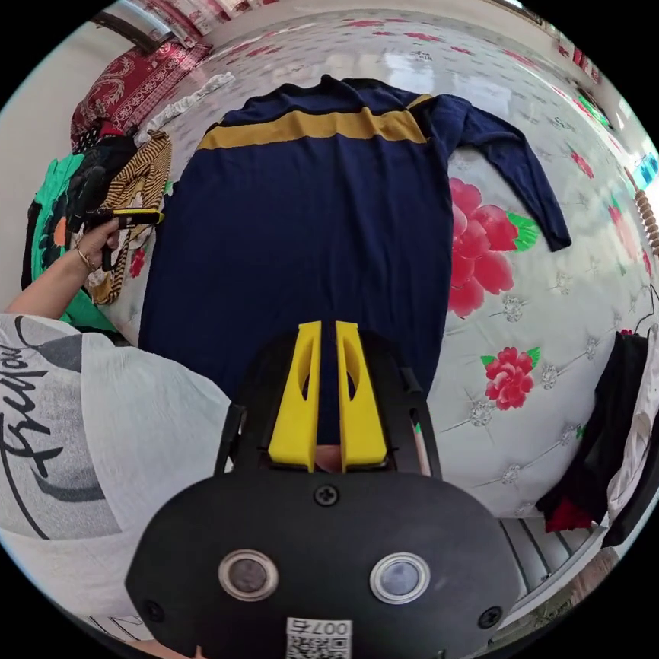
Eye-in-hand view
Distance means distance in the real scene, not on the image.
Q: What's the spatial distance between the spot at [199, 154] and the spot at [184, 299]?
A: approximately 33.1 cm
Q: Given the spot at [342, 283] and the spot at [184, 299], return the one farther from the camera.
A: the spot at [184, 299]
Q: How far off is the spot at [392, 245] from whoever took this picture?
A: approximately 24.6 cm
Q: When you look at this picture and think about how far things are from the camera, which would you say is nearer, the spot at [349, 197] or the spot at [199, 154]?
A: the spot at [349, 197]
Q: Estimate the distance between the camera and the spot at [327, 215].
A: approximately 26.6 cm
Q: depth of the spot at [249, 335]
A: approximately 28.7 cm
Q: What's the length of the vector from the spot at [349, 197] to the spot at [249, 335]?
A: approximately 23.7 cm
